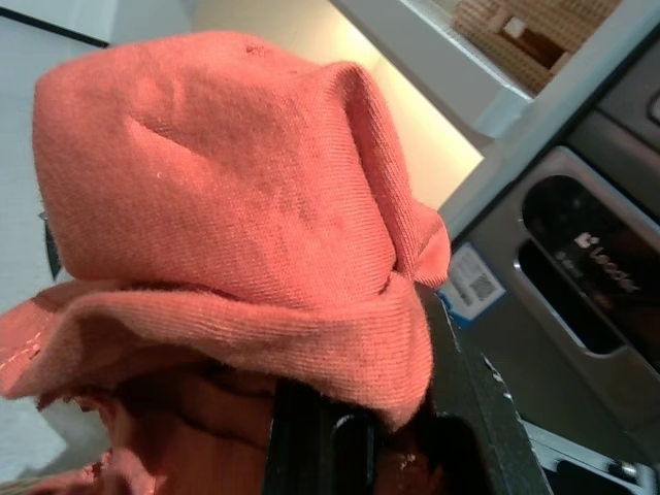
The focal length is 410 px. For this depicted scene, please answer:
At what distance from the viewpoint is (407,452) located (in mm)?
73

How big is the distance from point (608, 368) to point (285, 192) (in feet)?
0.923

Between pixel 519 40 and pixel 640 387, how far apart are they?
13.87 inches

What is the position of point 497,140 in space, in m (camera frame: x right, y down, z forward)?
(0.127, -0.083, 0.301)

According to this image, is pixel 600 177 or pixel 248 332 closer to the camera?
pixel 248 332

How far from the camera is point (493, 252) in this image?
32.4 cm

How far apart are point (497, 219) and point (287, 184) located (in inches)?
11.30

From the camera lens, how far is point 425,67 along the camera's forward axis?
31.3 cm

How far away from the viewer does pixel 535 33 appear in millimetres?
408

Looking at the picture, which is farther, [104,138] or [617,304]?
[617,304]

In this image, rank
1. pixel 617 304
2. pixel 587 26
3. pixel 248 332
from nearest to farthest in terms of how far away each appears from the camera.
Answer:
pixel 248 332, pixel 617 304, pixel 587 26

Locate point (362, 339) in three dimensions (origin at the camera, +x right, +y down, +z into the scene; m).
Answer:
(0.006, 0.014, 0.066)

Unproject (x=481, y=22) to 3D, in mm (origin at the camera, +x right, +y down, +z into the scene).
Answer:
(173, -259, 450)

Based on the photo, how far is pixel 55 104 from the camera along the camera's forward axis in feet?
0.234

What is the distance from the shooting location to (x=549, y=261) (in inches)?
11.50

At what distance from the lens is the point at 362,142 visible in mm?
79

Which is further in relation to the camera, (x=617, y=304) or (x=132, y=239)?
(x=617, y=304)

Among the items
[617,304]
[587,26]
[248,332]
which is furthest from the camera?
[587,26]

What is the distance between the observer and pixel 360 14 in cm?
37.4

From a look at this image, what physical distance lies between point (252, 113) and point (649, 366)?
287 millimetres

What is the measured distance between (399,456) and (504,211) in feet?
0.925

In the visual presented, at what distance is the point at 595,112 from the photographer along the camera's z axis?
0.895 ft

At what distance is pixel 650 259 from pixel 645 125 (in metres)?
0.085
